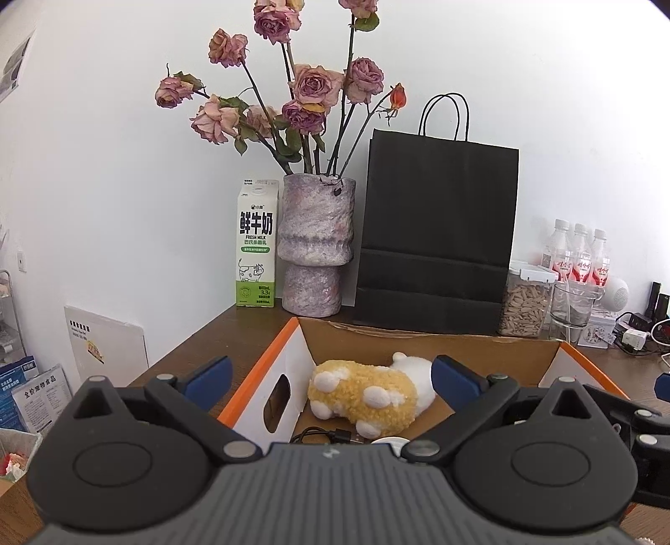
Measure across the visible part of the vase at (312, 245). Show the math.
True size ~ 12.5 cm
Edge pixels: (277, 244), (351, 247)
Apparent size = sqrt((351 - 277)**2 + (247 - 244)**2) = 74 px
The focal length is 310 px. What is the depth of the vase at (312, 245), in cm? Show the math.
Depth = focal length * true size / apparent size = 310 * 12.5 / 74 = 52.4 cm
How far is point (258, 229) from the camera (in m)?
0.540
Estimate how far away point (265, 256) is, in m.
0.553
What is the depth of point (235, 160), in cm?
61.3
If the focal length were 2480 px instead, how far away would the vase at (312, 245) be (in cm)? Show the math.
Depth = focal length * true size / apparent size = 2480 * 12.5 / 74 = 418.9 cm
